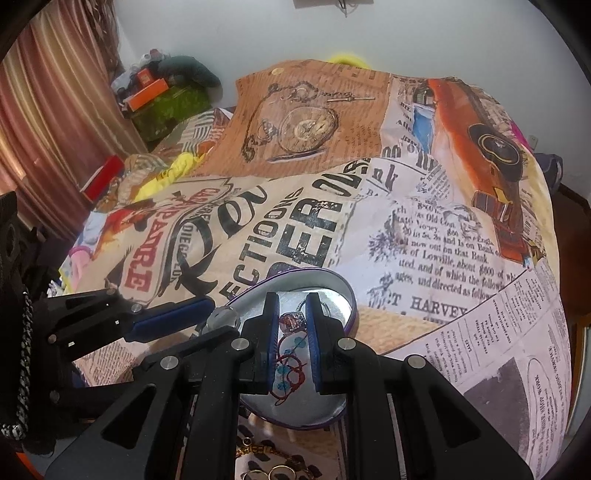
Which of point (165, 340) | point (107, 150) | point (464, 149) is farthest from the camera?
point (107, 150)

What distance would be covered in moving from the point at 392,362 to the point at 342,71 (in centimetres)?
66.2

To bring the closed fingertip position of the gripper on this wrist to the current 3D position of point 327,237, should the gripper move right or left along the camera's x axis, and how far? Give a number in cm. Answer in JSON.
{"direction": "right", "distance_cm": 3.1}

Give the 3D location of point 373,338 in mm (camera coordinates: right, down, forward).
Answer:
(57, 62, 136)

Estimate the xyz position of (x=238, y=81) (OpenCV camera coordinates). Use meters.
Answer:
(-0.134, -0.446, 0.498)

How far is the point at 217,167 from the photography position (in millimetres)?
456

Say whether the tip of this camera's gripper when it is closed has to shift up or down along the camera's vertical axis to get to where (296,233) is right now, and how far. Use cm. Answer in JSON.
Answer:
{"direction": "up", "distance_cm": 4.6}

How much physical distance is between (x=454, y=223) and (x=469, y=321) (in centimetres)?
8.9

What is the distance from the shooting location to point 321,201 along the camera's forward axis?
0.199 meters

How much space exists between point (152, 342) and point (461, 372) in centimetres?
23.6

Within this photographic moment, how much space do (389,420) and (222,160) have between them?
512mm

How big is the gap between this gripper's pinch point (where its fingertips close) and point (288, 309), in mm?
12

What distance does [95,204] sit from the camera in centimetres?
68.9

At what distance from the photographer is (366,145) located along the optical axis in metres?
0.317

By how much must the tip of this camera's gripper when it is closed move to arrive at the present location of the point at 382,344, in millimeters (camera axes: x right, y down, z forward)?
(61, 29, 2)

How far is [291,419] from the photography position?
0.305ft

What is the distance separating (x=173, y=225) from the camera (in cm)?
24.4

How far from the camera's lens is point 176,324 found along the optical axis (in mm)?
115

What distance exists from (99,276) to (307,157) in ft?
1.252

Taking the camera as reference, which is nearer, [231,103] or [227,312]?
[227,312]

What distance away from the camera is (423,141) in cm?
32.6

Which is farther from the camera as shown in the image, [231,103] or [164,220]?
[231,103]

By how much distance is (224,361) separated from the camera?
0.068 m

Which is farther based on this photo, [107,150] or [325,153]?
[107,150]

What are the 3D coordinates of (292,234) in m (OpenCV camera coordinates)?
(0.004, -0.008, 0.192)

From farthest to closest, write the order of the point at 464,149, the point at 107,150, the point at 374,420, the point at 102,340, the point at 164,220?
the point at 107,150 → the point at 464,149 → the point at 164,220 → the point at 102,340 → the point at 374,420

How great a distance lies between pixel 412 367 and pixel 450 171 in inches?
14.39
